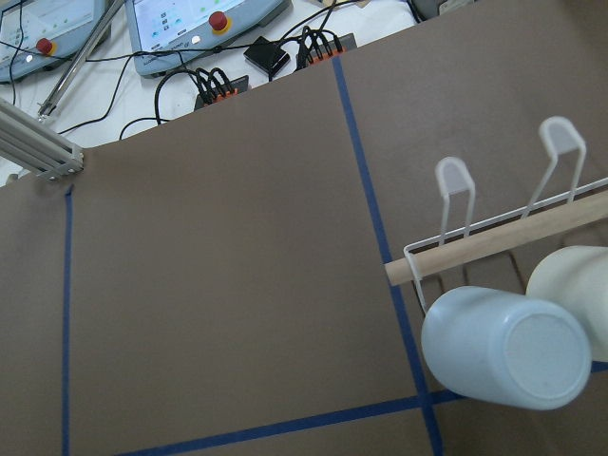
| viewer distance to the spot at (52,163) | 58.6 centimetres |
| larger camera distance the spot at (13,358) or the spot at (481,88) | the spot at (13,358) |
| range to the spot at (537,115) | 43.5 centimetres |
| camera range to the spot at (462,14) | 50.0 centimetres |
| the spot at (224,209) observed depth | 51.8 centimetres |
| distance from the spot at (462,14) to the spot at (13,358) | 68.0 centimetres |
